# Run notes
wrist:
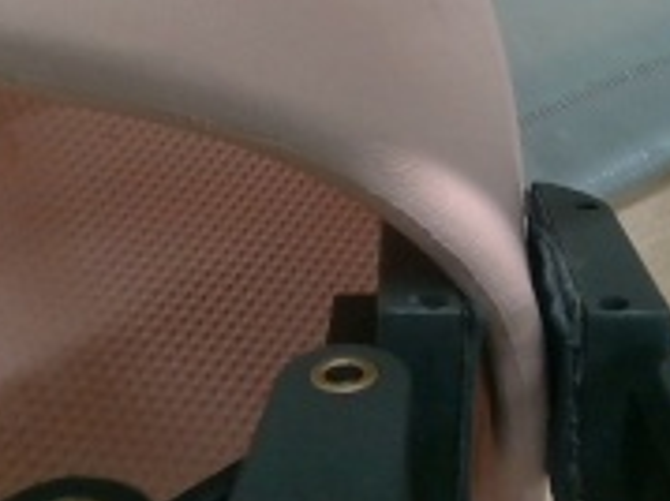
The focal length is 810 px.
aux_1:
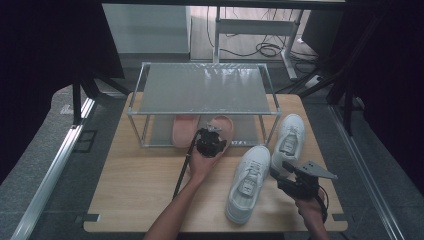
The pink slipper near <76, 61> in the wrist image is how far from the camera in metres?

0.077 m.

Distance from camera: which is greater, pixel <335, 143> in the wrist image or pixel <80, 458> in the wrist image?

Pixel <80, 458> in the wrist image.

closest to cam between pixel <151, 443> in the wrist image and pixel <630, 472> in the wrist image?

Pixel <630, 472> in the wrist image.

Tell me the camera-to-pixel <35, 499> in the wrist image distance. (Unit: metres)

0.066 m.

